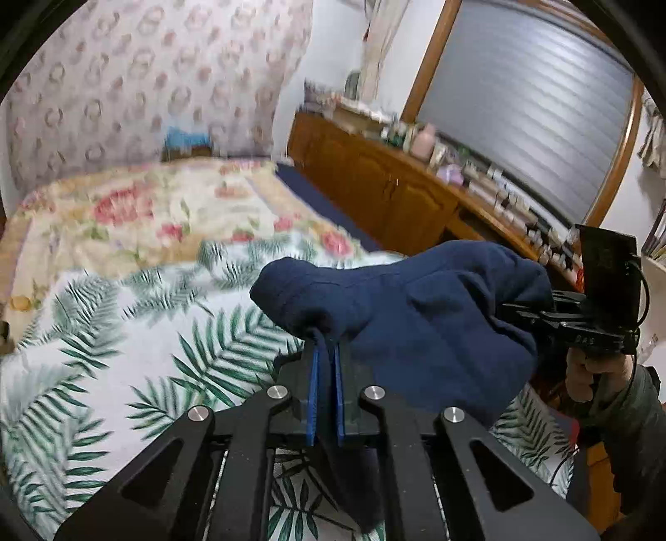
Measured in 3D, the distance from the surface at (194, 89) to the leaf-print bedspread near (125, 354) is 179 cm.
From the viewpoint of this photo, the surface at (192, 255) is 58 cm away.
The distance between the lens and the surface at (216, 209) is 76 cm.
The distance between the lens and the leaf-print bedspread near (125, 354) is 15 cm.
